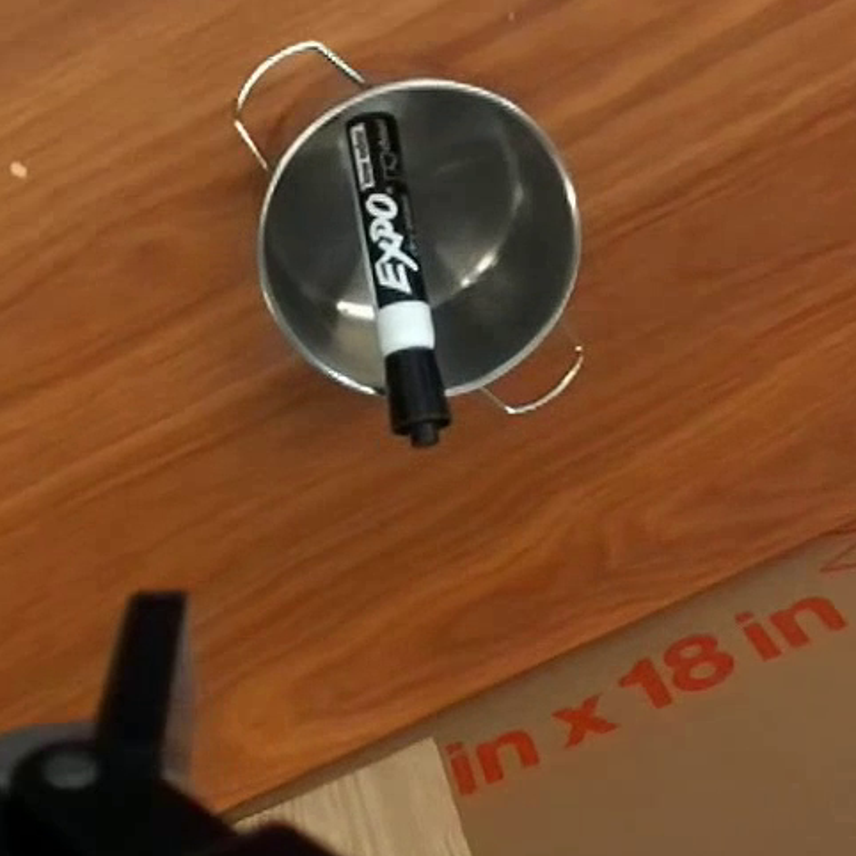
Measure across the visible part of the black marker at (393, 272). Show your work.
Physical span ~ 10.5 cm
Opposite edges: (365, 114), (425, 446)
Span in pixels = sqrt((425 - 365)**2 + (446 - 114)**2) = 337 px
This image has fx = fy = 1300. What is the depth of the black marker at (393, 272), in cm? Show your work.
Distance from the camera = focal length * physical span / span in pixels = 1300 * 10.5 / 337 = 40.5 cm
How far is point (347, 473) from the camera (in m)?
0.493
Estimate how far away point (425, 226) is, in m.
0.453
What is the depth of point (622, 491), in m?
0.504
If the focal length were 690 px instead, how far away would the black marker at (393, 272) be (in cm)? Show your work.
Distance from the camera = focal length * physical span / span in pixels = 690 * 10.5 / 337 = 21.5 cm
